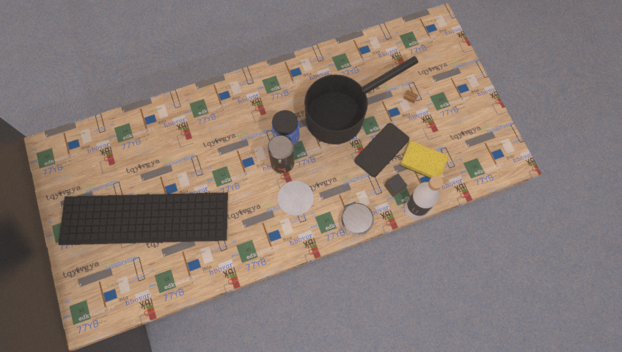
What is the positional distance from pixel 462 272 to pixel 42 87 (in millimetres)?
1967

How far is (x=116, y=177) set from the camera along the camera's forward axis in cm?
137.6

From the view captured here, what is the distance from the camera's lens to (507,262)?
6.579 feet

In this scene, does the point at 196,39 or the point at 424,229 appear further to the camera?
the point at 196,39

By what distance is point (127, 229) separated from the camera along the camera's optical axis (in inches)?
51.65

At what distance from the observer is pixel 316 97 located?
1.454 meters

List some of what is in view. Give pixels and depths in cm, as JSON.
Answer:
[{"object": "coaster", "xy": [295, 198], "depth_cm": 135.7}, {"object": "bottle", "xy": [423, 198], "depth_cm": 119.8}, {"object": "phone", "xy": [381, 149], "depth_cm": 139.9}, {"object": "jar", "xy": [286, 125], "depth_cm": 131.8}]

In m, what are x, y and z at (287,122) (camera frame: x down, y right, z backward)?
(-0.139, -0.062, -1.320)

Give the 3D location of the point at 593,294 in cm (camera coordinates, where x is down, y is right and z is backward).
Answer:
(46.3, 110.1, -196.7)

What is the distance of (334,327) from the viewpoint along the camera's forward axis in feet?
6.299

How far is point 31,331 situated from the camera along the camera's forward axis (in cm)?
109.2

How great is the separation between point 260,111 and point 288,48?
0.955 m

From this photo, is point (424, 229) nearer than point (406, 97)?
No

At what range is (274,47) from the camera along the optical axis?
2.313m

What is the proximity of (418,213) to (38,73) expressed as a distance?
1.869 m

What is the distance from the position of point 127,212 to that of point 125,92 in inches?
42.24

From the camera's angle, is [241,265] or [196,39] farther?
[196,39]

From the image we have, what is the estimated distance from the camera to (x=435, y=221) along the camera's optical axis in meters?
2.056
